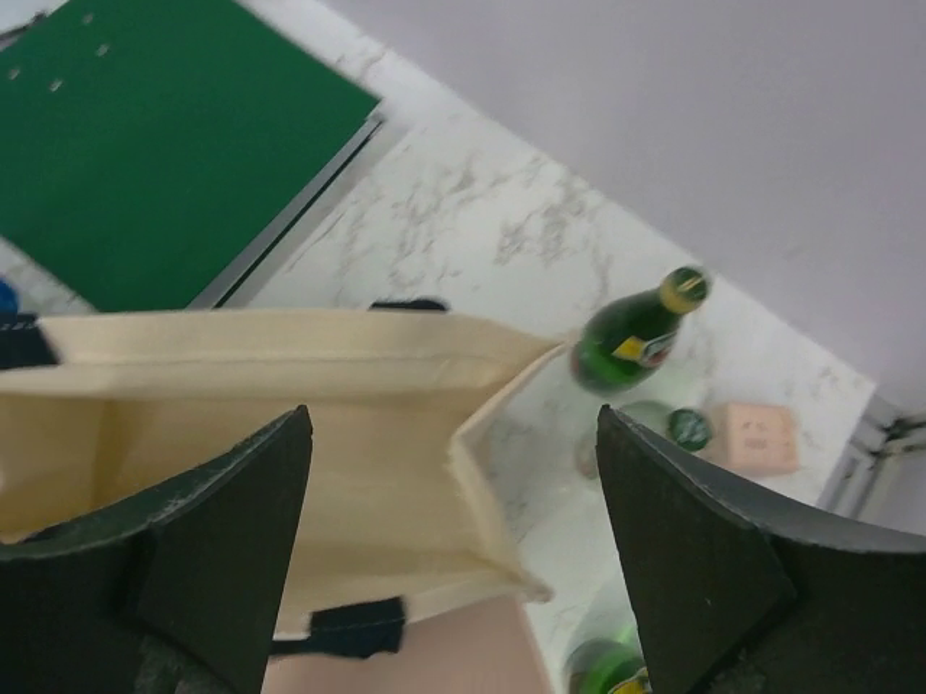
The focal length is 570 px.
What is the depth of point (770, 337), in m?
0.555
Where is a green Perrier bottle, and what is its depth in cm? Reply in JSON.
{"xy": [628, 339], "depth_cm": 40.9}
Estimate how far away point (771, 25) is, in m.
0.363
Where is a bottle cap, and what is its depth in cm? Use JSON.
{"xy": [686, 288], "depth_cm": 35.0}
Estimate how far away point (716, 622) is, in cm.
8.2
